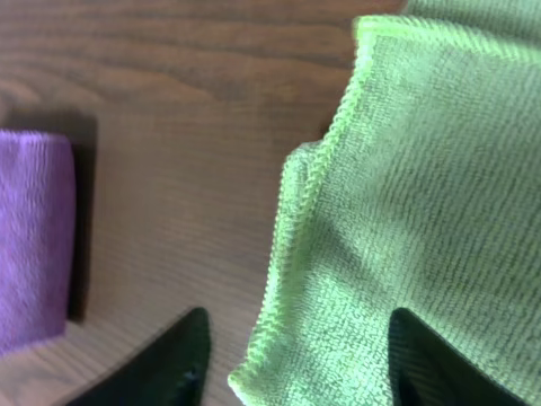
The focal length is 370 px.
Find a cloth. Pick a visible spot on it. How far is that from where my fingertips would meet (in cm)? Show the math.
Where the fingertips would meet: pixel (295, 335), depth ≈ 9.5 cm
Cloth: pixel (5, 169), depth ≈ 20.0 cm
Ahead = object depth - fingertip depth = 20.0 - 9.5 = 10.5 cm
Right of the fingertips ≈ -16.1 cm
Down from the fingertips ≈ -5.2 cm
Straight-line distance = sqrt(ahead^2 + right^2 + down^2) = sqrt(10.5^2 + (-16.1)^2 + (-5.2)^2) = 19.9 cm
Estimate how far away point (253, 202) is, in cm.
16.4
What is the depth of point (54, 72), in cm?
24.1
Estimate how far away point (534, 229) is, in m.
0.086
